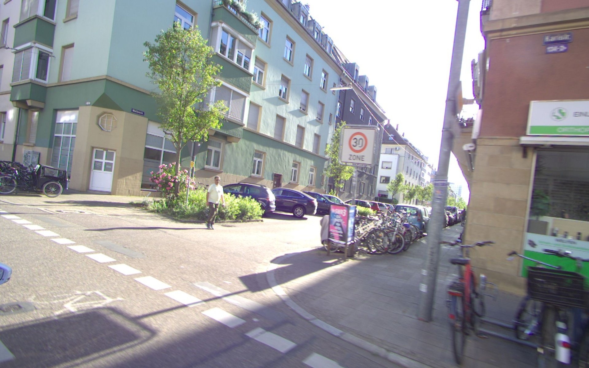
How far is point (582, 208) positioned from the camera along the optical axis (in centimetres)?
825

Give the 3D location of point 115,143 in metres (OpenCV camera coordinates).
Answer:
(-8.75, -2.26, 14.65)

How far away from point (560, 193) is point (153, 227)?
1136 cm

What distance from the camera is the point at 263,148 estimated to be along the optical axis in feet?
79.0

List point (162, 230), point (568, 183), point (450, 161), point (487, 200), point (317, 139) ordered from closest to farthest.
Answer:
point (450, 161), point (487, 200), point (162, 230), point (568, 183), point (317, 139)

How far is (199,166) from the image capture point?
743 inches

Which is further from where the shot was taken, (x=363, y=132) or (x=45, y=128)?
(x=45, y=128)

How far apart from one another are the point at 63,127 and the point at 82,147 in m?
2.99

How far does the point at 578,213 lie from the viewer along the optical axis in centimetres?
831

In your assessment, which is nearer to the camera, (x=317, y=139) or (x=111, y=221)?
(x=111, y=221)

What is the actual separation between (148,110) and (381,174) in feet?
190

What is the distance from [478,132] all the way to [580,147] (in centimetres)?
163

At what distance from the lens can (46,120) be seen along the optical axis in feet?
55.8

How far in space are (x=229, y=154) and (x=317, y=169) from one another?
13230 millimetres

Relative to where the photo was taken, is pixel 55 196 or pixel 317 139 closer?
pixel 55 196

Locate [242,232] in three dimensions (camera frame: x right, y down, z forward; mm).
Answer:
(-1783, 1279, 10068)

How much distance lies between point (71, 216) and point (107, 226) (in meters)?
1.76

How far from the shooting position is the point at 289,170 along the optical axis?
27.5 metres

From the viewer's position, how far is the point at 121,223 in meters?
8.20

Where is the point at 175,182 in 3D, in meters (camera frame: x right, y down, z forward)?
(-5.34, -0.42, 13.49)

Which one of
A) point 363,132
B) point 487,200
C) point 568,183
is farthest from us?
point 568,183

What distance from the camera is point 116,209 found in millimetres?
10617

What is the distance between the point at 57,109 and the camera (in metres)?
16.6
